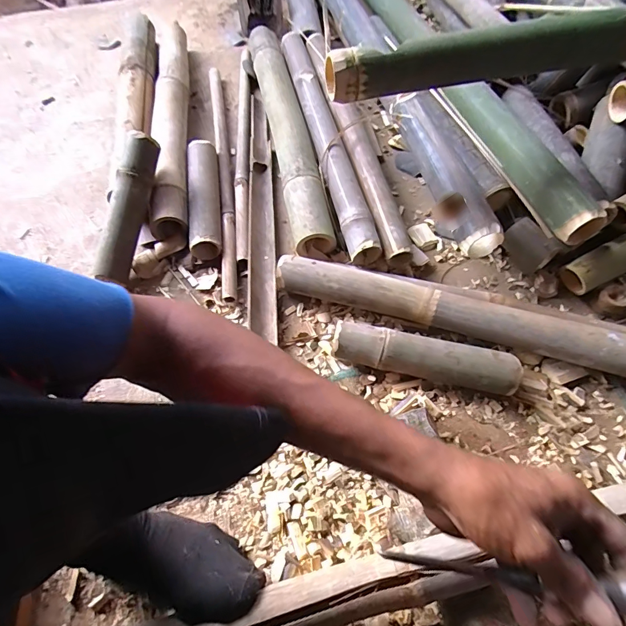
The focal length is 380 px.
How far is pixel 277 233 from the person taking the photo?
2.396 feet

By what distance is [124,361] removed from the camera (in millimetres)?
254

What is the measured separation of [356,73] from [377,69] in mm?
27

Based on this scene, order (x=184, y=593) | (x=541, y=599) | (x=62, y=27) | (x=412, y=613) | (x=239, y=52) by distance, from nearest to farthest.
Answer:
(x=541, y=599) < (x=184, y=593) < (x=412, y=613) < (x=239, y=52) < (x=62, y=27)

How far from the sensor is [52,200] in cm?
77.0

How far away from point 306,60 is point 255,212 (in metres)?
0.40

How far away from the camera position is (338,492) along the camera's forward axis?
1.700 ft

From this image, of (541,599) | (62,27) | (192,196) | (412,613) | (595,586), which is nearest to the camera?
(595,586)

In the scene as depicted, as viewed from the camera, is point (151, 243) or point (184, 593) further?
point (151, 243)

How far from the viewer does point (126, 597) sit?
46.9 centimetres

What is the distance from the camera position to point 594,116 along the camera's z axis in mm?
731

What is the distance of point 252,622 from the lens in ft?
1.30

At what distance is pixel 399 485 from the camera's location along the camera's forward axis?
275 millimetres

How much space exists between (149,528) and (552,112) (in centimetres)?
101.3

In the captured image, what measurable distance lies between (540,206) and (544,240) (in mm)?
60

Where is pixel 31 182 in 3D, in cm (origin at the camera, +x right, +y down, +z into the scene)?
(-59.2, -27.5, 80.6)

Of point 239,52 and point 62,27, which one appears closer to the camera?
point 239,52

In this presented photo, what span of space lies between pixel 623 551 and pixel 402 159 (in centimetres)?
70.5

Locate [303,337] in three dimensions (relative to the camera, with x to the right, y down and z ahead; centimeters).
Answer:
(-1.5, 4.0, 62.0)

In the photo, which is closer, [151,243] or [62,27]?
[151,243]

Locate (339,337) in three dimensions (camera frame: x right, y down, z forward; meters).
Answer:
(0.039, 0.035, 0.561)

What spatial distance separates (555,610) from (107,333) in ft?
1.17

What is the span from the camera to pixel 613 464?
1.688ft
